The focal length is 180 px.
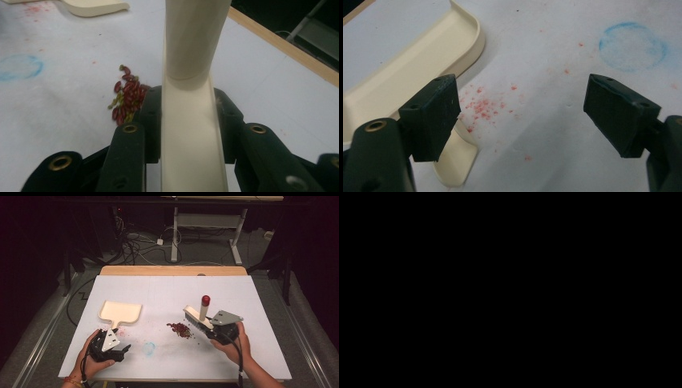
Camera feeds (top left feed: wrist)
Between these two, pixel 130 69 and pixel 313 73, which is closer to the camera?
pixel 130 69

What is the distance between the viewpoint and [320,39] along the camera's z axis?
1293mm

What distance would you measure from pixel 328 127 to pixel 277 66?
0.411 ft

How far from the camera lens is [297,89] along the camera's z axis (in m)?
0.30

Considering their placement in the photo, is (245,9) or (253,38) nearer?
(253,38)

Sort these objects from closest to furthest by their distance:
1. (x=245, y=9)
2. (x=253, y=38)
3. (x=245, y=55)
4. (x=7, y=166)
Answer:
1. (x=7, y=166)
2. (x=245, y=55)
3. (x=253, y=38)
4. (x=245, y=9)

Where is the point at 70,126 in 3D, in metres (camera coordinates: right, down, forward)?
(-0.105, 0.032, 0.186)

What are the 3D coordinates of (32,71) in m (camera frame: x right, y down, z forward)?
(-0.170, -0.031, 0.216)

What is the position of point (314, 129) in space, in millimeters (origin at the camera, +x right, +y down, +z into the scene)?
(209, 47, 252)

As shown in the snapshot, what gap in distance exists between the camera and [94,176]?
0.06 metres

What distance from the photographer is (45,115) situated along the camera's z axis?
188mm

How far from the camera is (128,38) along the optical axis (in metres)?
0.29

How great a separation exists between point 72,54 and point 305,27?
1646 mm

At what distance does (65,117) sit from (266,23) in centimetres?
181.1

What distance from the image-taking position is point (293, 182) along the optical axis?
0.05 meters

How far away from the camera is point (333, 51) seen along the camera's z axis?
4.192ft

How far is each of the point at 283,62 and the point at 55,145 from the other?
38.3 cm

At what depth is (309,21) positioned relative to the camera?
50.70 inches

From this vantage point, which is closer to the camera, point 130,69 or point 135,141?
point 135,141

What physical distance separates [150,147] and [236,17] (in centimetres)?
45.4

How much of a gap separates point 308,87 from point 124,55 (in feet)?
1.03

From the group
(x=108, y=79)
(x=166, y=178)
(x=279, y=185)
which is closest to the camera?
(x=279, y=185)

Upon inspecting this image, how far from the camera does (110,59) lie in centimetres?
25.2
